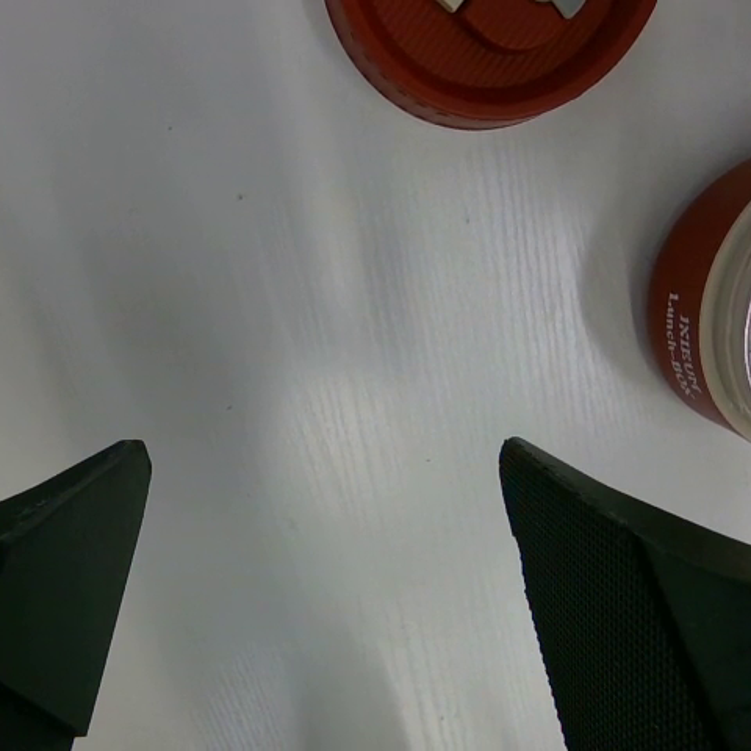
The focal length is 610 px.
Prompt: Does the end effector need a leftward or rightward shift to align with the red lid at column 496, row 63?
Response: right

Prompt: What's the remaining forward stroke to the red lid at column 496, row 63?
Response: 13.4 cm

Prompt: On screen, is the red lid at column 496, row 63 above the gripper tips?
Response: yes

